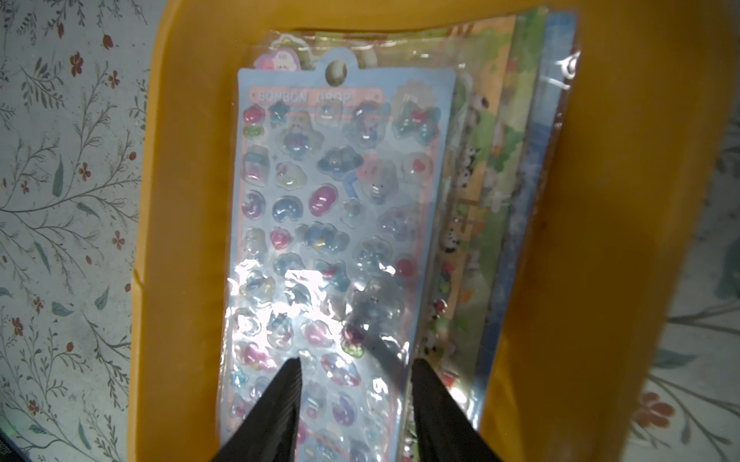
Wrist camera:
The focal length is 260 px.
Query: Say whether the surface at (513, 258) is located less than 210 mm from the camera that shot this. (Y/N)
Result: Y
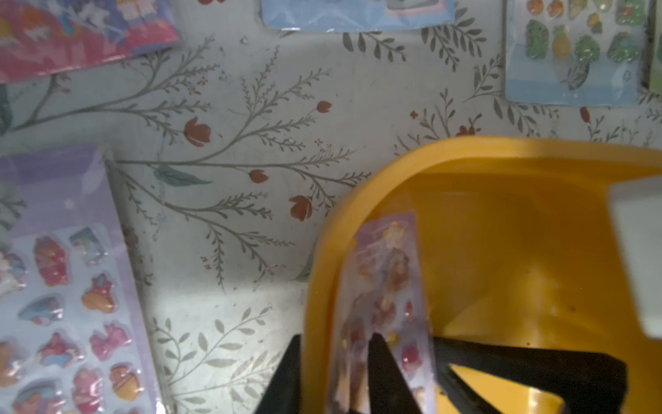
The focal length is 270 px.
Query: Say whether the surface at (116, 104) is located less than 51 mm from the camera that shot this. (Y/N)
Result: N
